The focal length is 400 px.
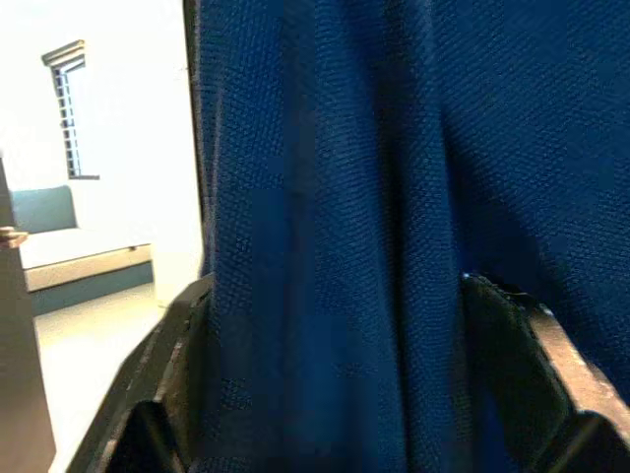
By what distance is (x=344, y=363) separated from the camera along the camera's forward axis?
0.089 metres

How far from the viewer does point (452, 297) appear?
9.4 cm

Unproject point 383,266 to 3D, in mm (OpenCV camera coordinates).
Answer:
(15, 7, 91)

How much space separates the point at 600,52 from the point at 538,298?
55 millimetres

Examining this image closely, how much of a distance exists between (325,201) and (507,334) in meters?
0.046

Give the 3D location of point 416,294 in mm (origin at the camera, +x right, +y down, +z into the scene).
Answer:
(23, 14, 93)

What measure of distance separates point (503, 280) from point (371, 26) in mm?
66

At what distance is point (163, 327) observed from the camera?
0.271 feet

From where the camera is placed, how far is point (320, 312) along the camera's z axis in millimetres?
86

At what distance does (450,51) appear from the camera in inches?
3.34

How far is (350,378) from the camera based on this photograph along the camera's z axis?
0.090 meters

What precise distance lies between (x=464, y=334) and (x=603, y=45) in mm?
70

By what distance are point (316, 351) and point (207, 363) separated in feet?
0.078

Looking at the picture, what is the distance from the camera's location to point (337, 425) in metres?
0.091

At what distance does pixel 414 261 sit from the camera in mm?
91

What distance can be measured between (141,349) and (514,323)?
0.247 ft

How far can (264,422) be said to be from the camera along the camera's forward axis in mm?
89

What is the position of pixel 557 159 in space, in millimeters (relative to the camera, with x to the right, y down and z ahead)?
(52, -16, 86)
